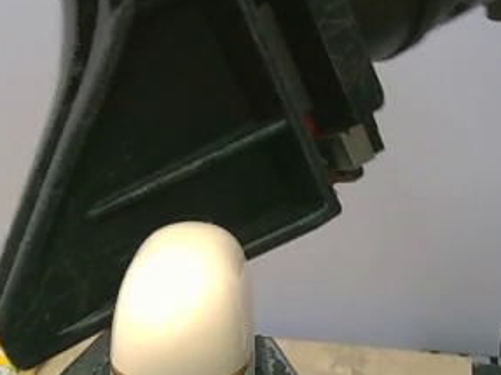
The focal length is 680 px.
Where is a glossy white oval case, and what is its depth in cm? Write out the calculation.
Pixel: (184, 325)
Endpoints: (112, 369), (252, 369)
Apparent size = 252 - 112 = 140 px
Actual size ~ 2.3 cm
Depth = focal length * actual size / apparent size = 680 * 2.3 / 140 = 11.2 cm
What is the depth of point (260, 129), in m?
0.156
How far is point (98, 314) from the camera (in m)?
0.158
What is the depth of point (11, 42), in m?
0.766
